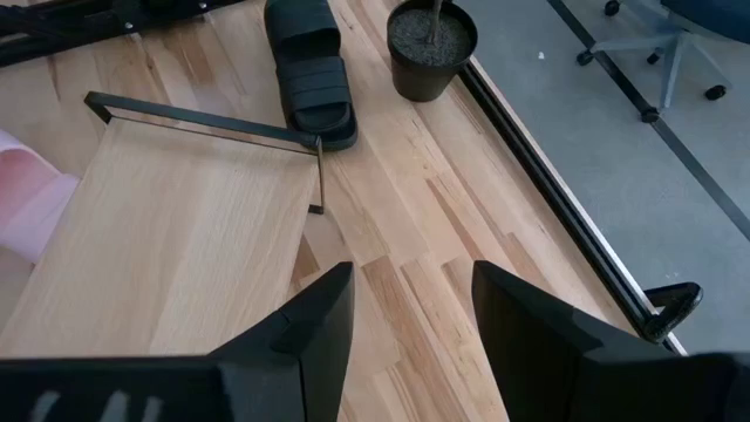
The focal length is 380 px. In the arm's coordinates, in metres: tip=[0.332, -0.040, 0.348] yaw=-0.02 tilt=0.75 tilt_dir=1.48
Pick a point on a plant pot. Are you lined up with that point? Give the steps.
Plant pot: at (420, 80)
Where the gripper would land, going straight down: (370, 346)
Error right in the image: about 0.060 m
Error up in the image: about 0.333 m
Image right, in the arm's axes = (cos(yaw), sin(yaw)) = (cos(-0.02), sin(-0.02)) = (1.000, -0.020)
Image up, in the arm's axes = (-sin(yaw), cos(yaw)) = (0.020, 1.000)
Move = error right * image right + error up * image up = 0.060 * (1.000, -0.020) + 0.333 * (0.020, 1.000) = (0.067, 0.332) m
Target = tip + move = (0.332, -0.040) + (0.067, 0.332) = (0.399, 0.292) m
Distance to move = sqrt(0.067^2 + 0.332^2) = 0.339 m
Lined up (within 0.02 m)? 0.339 >= 0.02, so no
